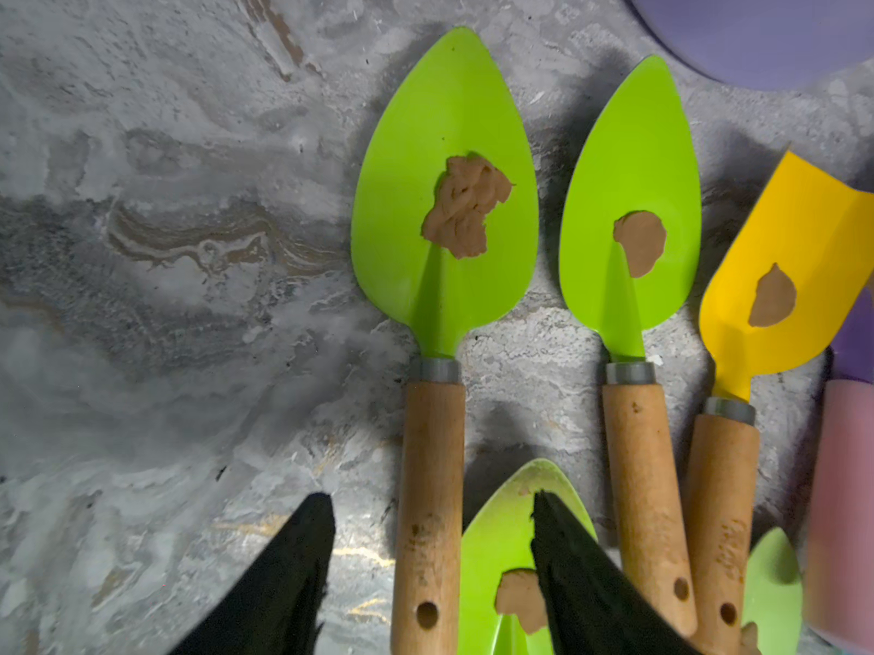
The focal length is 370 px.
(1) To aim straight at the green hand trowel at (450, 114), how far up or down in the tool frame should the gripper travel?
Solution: up: 8.7 centimetres
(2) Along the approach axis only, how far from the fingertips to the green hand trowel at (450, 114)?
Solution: 9.2 centimetres
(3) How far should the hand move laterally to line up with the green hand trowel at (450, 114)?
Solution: right: 0.5 centimetres
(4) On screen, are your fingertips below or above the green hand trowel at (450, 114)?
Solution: below
